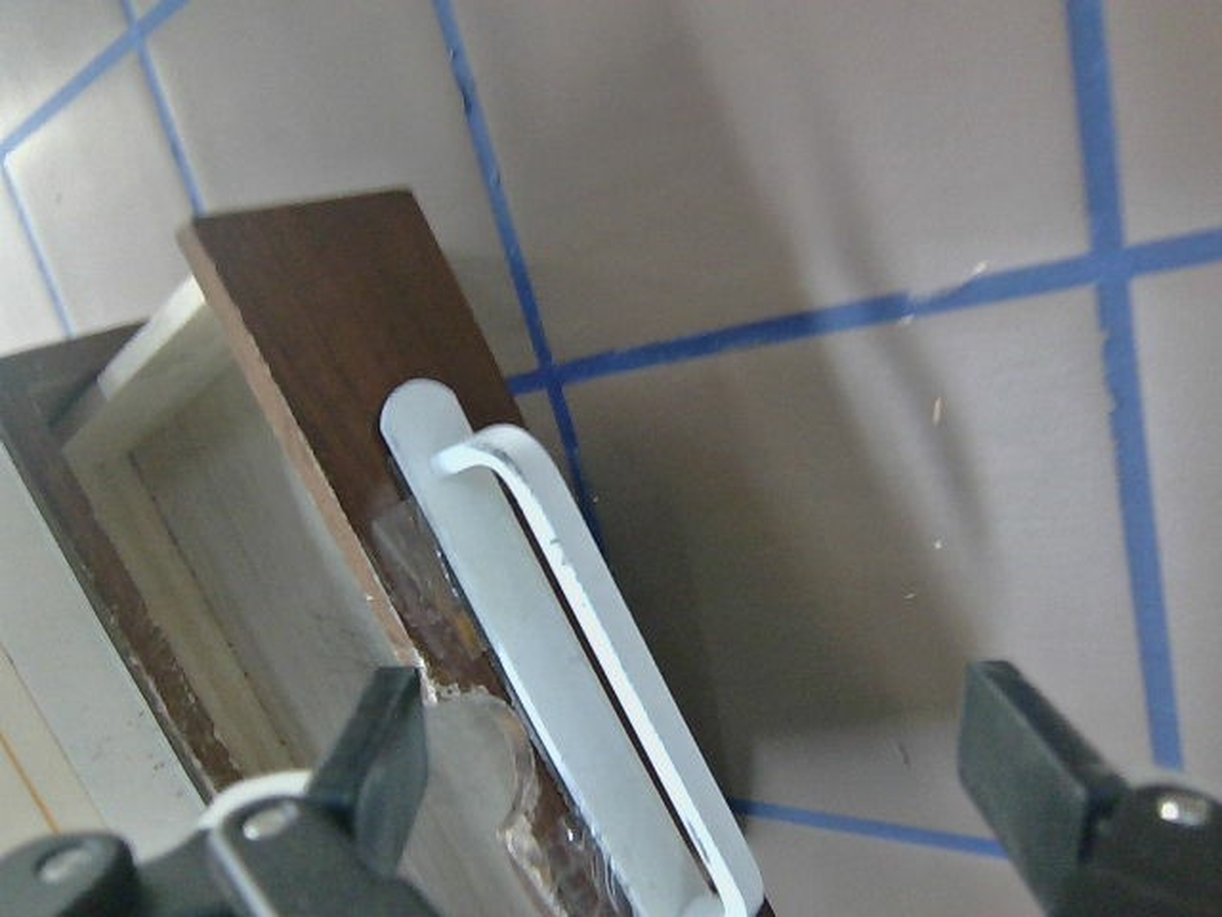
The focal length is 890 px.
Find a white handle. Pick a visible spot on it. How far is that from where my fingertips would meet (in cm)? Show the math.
Where the fingertips would meet: pixel (690, 672), depth ≈ 15.9 cm
White handle: pixel (464, 507), depth ≈ 24.8 cm
Ahead = object depth - fingertip depth = 24.8 - 15.9 = 8.9 cm
Right of the fingertips ≈ -5.6 cm
Down from the fingertips ≈ -2.4 cm
Distance = √(ahead² + right² + down²) = √(8.9² + (-5.6)² + (-2.4)²) = 10.8 cm
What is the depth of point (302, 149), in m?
0.46
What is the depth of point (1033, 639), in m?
0.34
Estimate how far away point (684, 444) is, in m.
0.39
